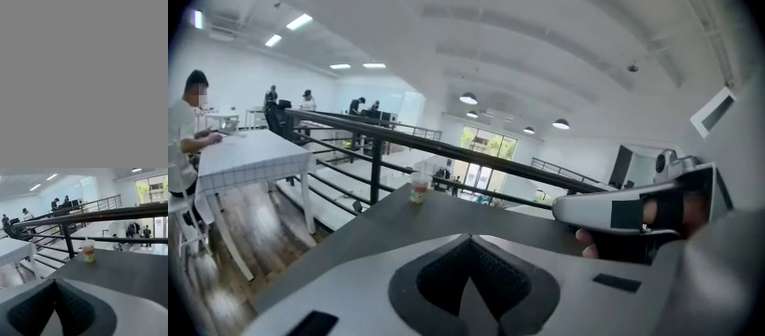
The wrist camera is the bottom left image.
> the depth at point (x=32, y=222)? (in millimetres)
The depth is 1393 millimetres.
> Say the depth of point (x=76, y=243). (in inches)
Approximately 127.7 inches.
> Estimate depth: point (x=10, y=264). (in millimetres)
2372 millimetres, roughly.
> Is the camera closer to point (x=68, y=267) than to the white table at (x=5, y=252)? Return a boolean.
true
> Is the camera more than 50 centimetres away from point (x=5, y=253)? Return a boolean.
true
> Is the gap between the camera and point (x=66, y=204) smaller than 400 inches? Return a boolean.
true
